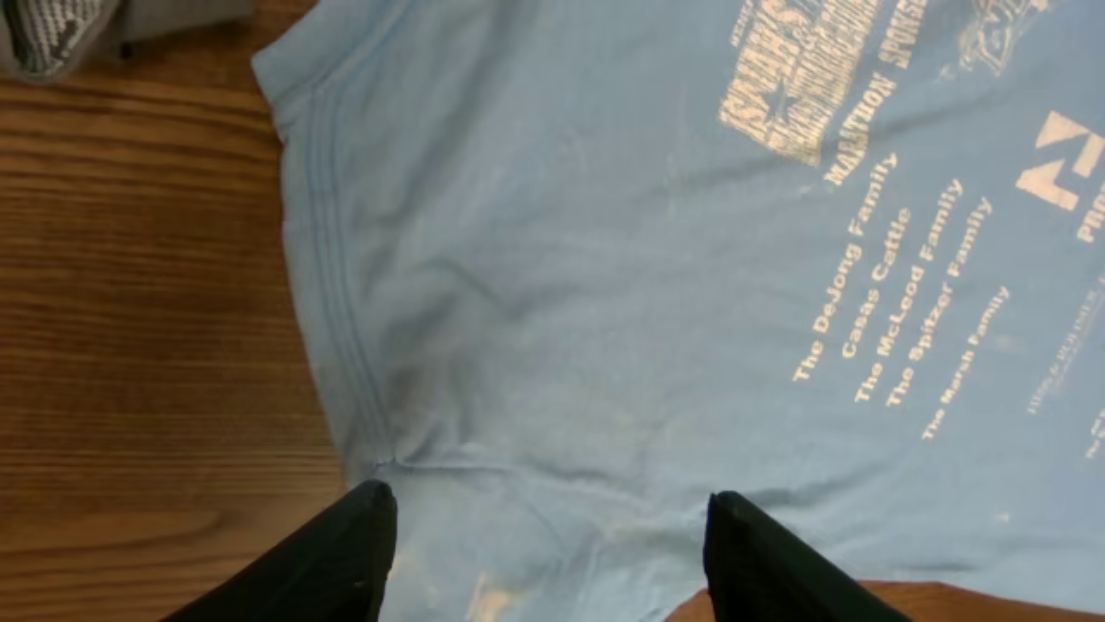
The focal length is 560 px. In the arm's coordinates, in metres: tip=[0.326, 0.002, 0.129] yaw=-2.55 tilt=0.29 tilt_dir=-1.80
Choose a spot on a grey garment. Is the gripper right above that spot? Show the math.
Grey garment: pixel (56, 31)
Where the gripper would land: (479, 308)
Offset right in the picture ~ -0.098 m
Offset up in the picture ~ 0.085 m
Picture right, in the arm's axes = (cos(yaw), sin(yaw)) = (cos(-2.55), sin(-2.55)) = (-0.830, -0.558)
Picture up, in the arm's axes = (-sin(yaw), cos(yaw)) = (0.558, -0.830)
Move = offset right * picture right + offset up * picture up = -0.098 * (-0.830, -0.558) + 0.085 * (0.558, -0.830) = (0.129, -0.016) m
Goal = tip + move = (0.326, 0.002) + (0.129, -0.016) = (0.455, -0.014) m
Distance to move = sqrt(0.129**2 + (-0.016)**2) = 0.130 m
Lined up (within 0.02 m)? 0.130 >= 0.02, so no
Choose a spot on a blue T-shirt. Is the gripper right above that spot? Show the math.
Blue T-shirt: pixel (693, 232)
Where the gripper would land: (479, 308)
Offset right in the picture ~ 0.091 m
Offset up in the picture ~ 0.029 m
Picture right, in the arm's axes = (cos(yaw), sin(yaw)) = (cos(-2.55), sin(-2.55)) = (-0.830, -0.558)
Picture up, in the arm's axes = (-sin(yaw), cos(yaw)) = (0.558, -0.830)
Move = offset right * picture right + offset up * picture up = 0.091 * (-0.830, -0.558) + 0.029 * (0.558, -0.830) = (-0.059, -0.075) m
Goal = tip + move = (0.326, 0.002) + (-0.059, -0.075) = (0.267, -0.073) m
Distance to move = sqrt((-0.059)**2 + (-0.075)**2) = 0.095 m
Lined up (within 0.02 m)? 0.095 >= 0.02, so no
